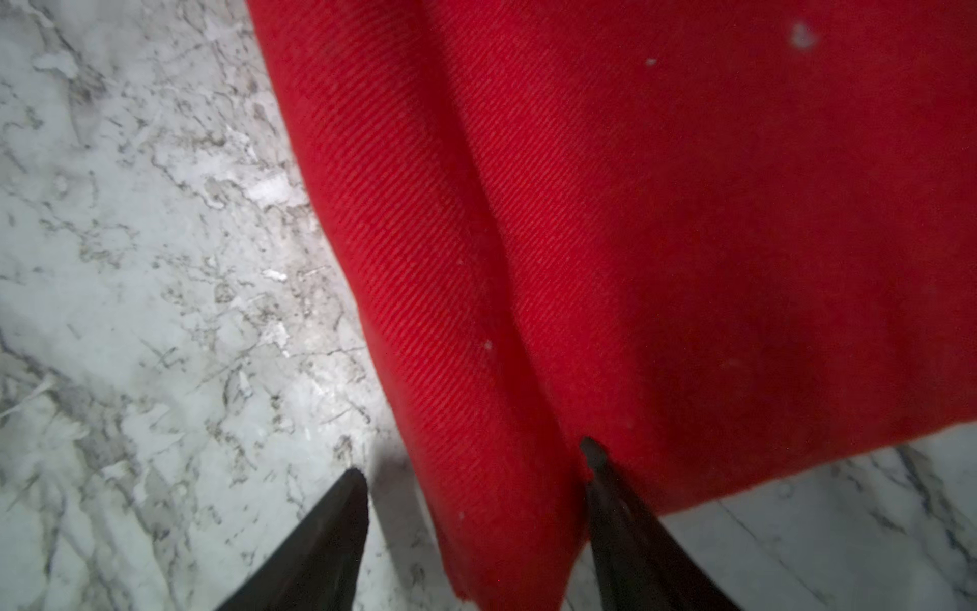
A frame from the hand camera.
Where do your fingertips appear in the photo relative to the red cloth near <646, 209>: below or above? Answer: below
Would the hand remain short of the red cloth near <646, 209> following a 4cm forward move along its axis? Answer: no
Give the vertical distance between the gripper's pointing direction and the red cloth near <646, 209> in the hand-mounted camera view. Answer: up 6.8cm
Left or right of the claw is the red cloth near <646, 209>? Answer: right
